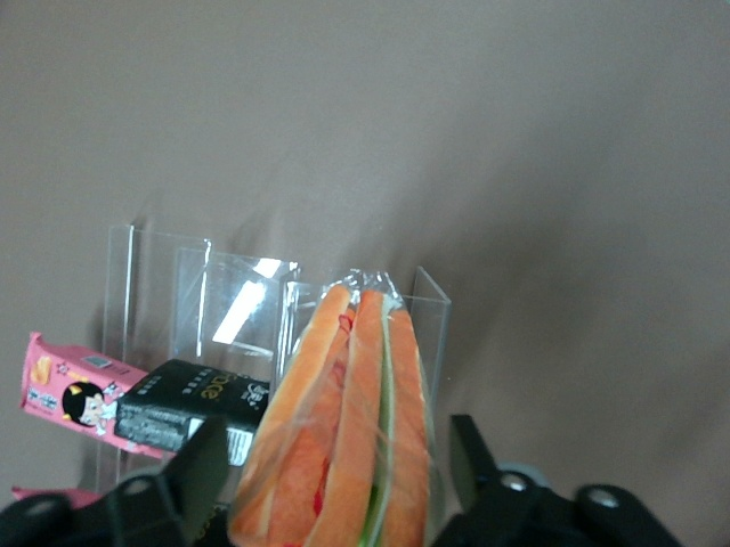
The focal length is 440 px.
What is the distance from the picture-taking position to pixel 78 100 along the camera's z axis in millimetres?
349

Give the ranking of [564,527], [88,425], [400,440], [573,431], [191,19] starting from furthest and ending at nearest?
1. [573,431]
2. [191,19]
3. [88,425]
4. [400,440]
5. [564,527]

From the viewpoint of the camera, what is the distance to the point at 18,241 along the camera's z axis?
0.365 metres

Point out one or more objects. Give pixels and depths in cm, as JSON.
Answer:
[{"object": "sandwich", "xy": [354, 433], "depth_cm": 13.2}]

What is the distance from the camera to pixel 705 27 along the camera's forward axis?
12.47 inches

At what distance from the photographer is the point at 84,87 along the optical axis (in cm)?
34.7

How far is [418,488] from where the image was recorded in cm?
12.0

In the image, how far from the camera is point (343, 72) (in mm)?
335

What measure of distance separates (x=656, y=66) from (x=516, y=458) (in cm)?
32.4

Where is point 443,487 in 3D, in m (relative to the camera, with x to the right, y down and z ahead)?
(0.062, 0.182, 0.373)

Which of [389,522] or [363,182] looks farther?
[363,182]

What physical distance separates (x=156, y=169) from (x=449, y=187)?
0.769 ft

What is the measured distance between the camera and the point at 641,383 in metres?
0.352

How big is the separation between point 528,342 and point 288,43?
0.300 metres

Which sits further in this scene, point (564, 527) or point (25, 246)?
point (25, 246)

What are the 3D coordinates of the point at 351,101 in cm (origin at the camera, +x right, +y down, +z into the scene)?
(-1.4, -13.3, 33.7)

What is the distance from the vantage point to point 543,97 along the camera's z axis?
329 millimetres

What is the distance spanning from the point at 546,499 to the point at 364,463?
1.96 inches
